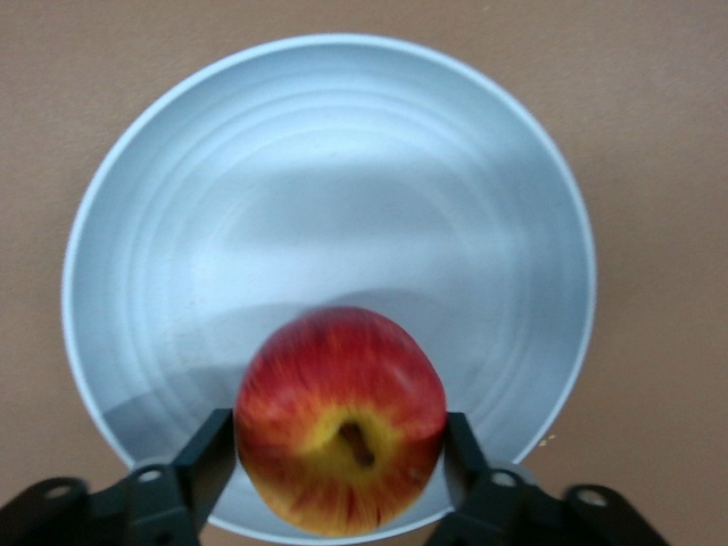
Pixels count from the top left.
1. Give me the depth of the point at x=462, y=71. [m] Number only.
0.149
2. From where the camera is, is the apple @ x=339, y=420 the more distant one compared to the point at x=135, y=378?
no
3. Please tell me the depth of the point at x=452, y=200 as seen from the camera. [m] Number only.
0.184
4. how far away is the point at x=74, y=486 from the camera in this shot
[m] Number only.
0.103
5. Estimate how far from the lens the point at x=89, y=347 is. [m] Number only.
0.156
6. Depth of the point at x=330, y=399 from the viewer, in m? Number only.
0.126
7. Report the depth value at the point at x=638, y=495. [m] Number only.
0.244
